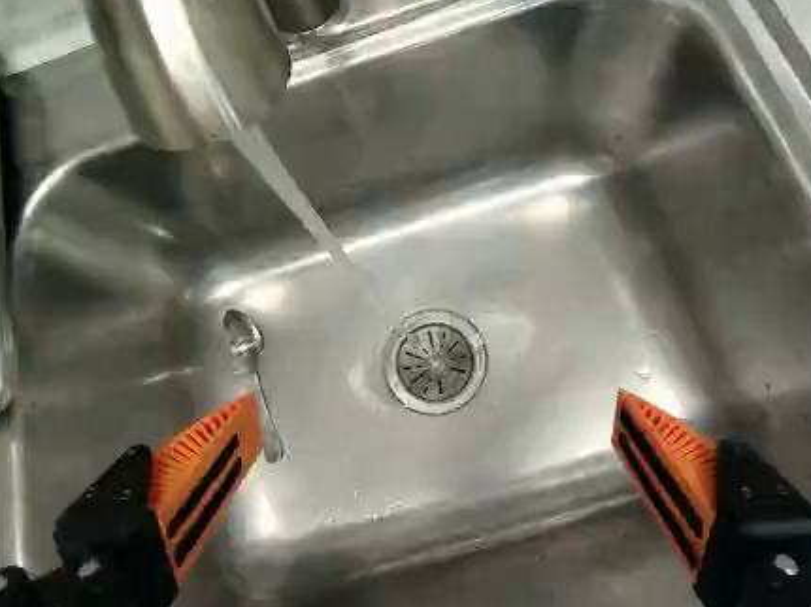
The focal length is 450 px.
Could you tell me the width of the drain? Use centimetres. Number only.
11.1
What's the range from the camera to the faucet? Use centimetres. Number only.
11.2
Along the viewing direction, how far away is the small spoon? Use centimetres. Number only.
50.4
